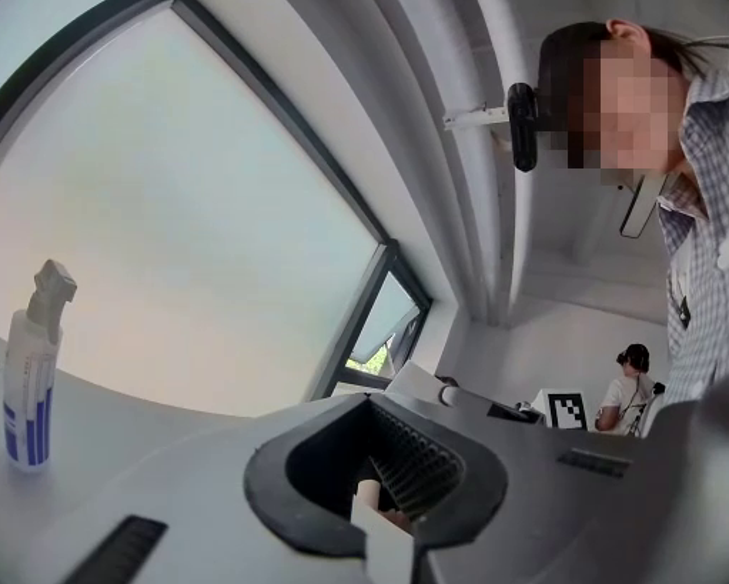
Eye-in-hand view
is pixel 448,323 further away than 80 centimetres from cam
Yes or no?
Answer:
Yes.
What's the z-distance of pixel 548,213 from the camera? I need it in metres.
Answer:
Approx. 2.003 metres.
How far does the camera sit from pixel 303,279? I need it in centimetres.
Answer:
Approx. 100.8 centimetres.
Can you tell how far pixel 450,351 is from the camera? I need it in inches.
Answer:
Approx. 79.9 inches.
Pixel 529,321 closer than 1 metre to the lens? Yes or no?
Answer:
No.
